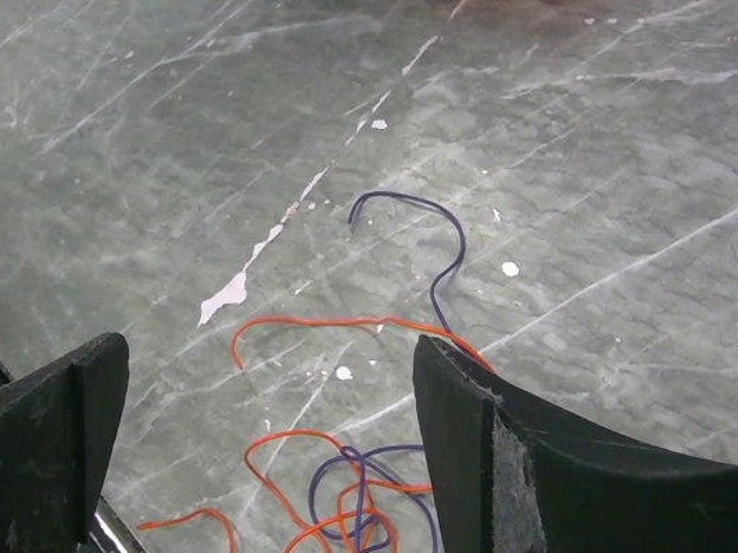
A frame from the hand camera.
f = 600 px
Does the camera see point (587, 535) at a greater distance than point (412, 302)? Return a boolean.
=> False
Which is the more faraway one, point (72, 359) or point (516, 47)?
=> Point (516, 47)
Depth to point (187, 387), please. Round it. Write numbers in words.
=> Thirty-two centimetres
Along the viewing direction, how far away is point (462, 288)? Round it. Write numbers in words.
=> Thirty centimetres
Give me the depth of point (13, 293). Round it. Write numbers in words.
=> Thirty-seven centimetres
